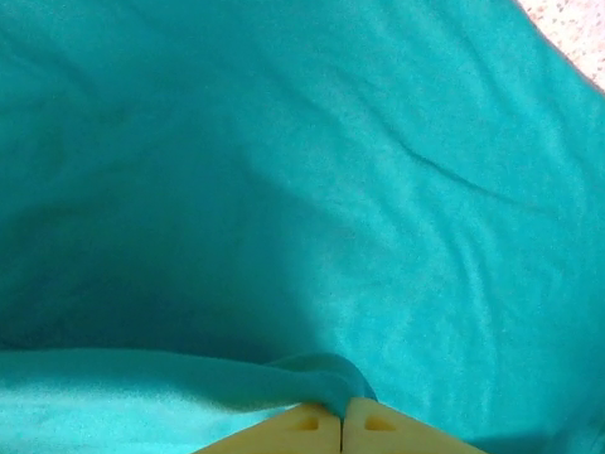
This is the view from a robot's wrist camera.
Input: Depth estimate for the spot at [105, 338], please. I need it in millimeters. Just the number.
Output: 213
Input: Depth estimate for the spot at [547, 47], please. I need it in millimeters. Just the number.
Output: 282
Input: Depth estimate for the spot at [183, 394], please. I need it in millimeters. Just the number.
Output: 168
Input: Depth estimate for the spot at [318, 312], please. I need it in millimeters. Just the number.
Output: 254
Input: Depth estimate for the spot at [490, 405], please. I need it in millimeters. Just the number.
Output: 334
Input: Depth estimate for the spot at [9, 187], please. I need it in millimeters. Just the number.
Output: 185
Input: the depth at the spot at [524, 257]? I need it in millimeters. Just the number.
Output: 316
